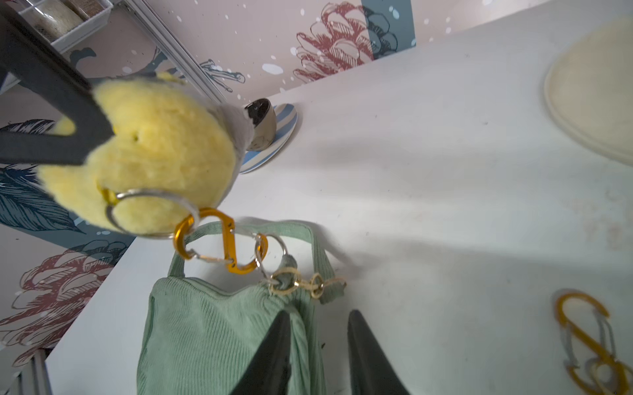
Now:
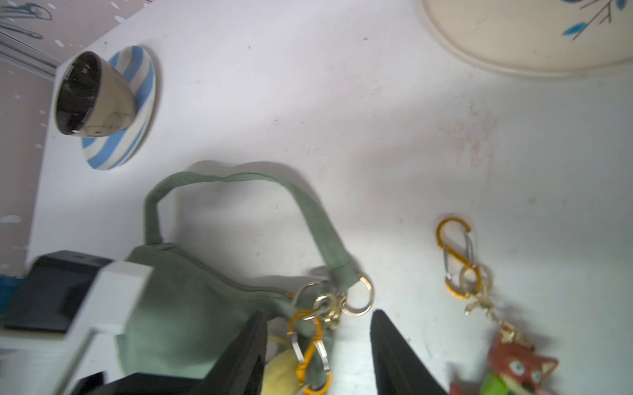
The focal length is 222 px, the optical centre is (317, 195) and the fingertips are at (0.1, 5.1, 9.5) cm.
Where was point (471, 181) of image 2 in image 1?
[609, 264]
